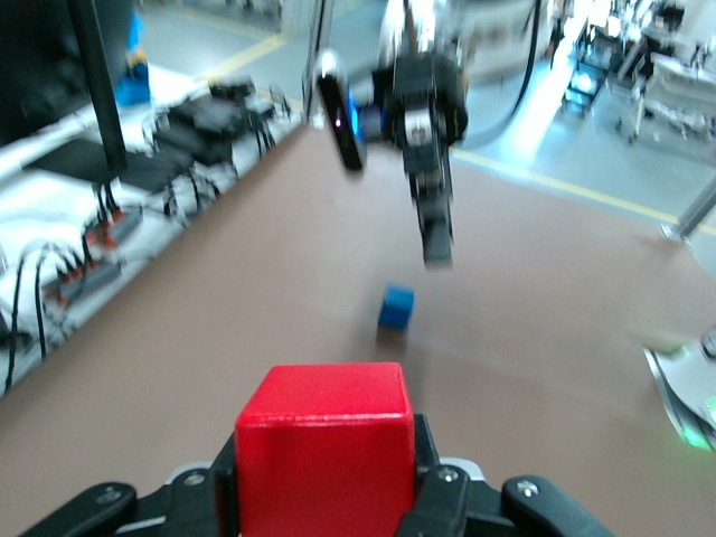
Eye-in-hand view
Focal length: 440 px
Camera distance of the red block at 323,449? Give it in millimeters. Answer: 119 mm
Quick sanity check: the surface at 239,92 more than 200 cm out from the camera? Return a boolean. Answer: false
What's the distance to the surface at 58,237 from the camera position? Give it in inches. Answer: 29.3 in
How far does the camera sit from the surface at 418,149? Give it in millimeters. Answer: 410 mm
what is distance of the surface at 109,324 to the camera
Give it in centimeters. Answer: 63.4 cm
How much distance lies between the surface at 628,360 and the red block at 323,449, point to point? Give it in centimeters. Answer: 88.2 cm
